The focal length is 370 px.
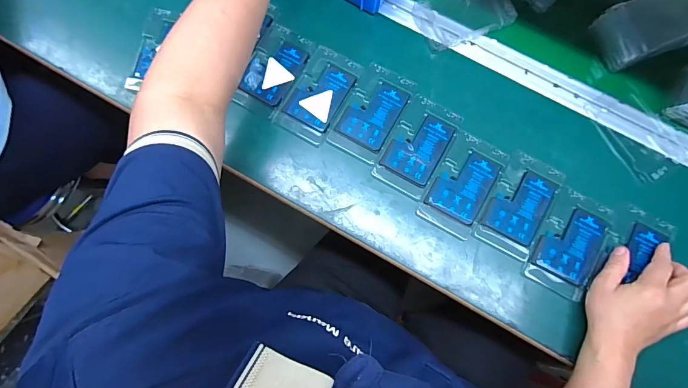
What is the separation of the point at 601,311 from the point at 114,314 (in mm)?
471

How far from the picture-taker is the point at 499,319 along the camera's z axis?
45.4cm

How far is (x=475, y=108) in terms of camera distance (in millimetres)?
493

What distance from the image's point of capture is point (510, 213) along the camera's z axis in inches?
18.46

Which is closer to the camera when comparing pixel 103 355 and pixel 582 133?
pixel 103 355

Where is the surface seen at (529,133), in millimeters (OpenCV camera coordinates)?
(246, -80, 491)

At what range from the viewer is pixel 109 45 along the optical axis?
0.54 m

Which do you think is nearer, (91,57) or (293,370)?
(293,370)

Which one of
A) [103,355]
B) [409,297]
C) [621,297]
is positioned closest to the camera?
[103,355]

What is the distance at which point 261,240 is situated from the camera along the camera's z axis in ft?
3.93

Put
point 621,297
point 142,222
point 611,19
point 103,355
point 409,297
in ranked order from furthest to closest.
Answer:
point 409,297, point 611,19, point 621,297, point 142,222, point 103,355

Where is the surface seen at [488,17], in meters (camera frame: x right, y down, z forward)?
(0.206, -0.251, 0.528)

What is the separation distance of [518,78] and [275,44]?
341mm

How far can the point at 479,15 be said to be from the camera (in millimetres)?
531

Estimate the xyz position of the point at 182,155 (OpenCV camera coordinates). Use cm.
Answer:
(-12.9, -3.1, 29.6)

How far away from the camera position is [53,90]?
698 mm

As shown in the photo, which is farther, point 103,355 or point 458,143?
point 458,143

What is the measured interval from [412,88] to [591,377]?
0.40m

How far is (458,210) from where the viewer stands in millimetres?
473

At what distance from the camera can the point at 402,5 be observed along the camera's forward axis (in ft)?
1.73

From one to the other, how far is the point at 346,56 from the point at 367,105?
74 millimetres

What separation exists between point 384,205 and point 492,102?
0.665 feet

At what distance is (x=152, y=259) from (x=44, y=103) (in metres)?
0.68
